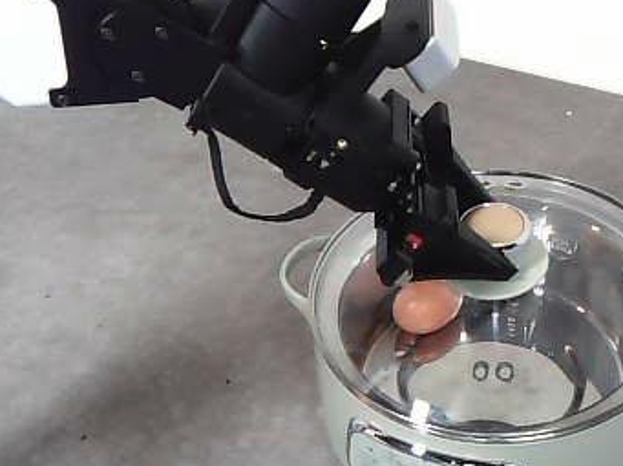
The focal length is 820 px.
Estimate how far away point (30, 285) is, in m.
0.777
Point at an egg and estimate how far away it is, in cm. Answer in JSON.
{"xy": [426, 306], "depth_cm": 60.3}
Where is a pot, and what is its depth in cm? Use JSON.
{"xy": [519, 375], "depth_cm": 61.9}
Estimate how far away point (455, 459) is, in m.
0.472
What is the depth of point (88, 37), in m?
0.355
